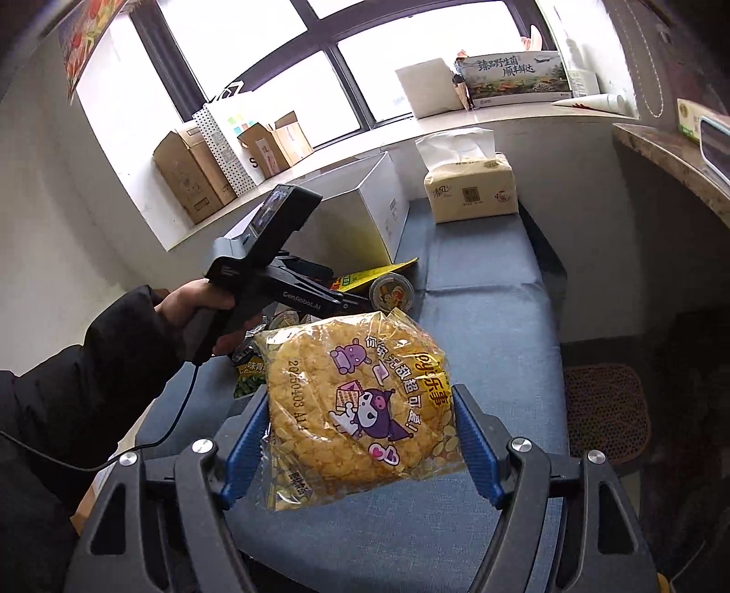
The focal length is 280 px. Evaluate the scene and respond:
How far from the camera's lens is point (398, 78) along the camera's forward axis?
600mm

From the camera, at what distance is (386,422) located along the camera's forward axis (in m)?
0.102

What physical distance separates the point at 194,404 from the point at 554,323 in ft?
1.485

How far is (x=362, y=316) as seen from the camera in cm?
13.1

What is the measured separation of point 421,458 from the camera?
3.84 inches

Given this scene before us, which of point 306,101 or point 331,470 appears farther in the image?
point 306,101

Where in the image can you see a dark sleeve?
(91, 387)

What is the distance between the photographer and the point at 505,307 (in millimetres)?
249

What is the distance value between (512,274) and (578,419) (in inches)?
25.95

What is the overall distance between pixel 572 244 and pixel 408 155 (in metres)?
0.393

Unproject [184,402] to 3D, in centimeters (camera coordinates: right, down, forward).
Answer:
(-26.3, 13.0, 34.9)

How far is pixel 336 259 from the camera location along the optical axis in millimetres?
393

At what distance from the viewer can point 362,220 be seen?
33.6cm

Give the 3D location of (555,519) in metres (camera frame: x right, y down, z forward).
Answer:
(0.122, 0.127, 0.107)

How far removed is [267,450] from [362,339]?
0.062 m

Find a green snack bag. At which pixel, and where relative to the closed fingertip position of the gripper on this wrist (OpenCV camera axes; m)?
(249, 379), offset (-0.118, 0.031, 0.147)

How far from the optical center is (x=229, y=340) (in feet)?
0.899

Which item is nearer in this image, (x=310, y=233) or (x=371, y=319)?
(x=371, y=319)

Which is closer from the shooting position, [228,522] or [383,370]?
[383,370]
